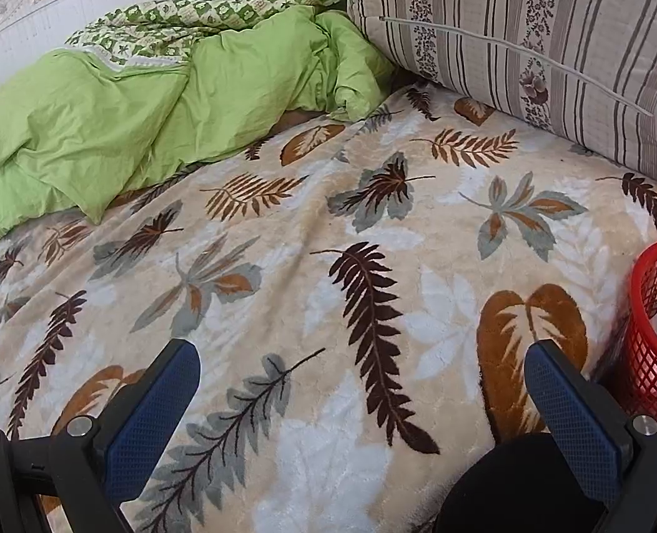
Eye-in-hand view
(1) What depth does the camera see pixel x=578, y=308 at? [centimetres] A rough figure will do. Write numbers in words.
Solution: Twenty-eight centimetres
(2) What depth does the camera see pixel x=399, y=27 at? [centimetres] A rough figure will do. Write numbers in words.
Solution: Sixty-five centimetres
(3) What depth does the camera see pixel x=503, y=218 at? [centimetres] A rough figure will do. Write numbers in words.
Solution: Thirty-nine centimetres
